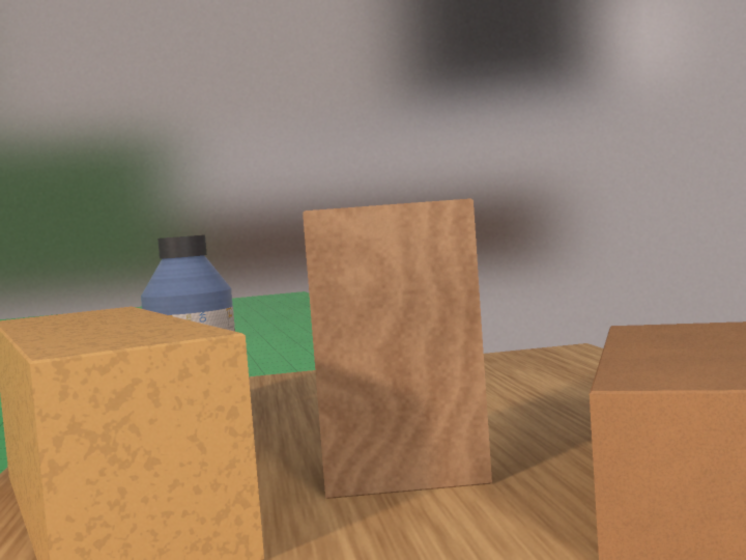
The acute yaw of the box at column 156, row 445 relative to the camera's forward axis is 28°.
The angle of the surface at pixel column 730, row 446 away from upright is 0°.
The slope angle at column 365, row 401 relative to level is 90°.
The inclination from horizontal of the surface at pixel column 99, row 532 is 90°.
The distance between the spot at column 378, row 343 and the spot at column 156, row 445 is 0.110 metres.
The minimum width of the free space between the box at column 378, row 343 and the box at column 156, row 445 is 0.045 metres.
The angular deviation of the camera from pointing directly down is 86°.
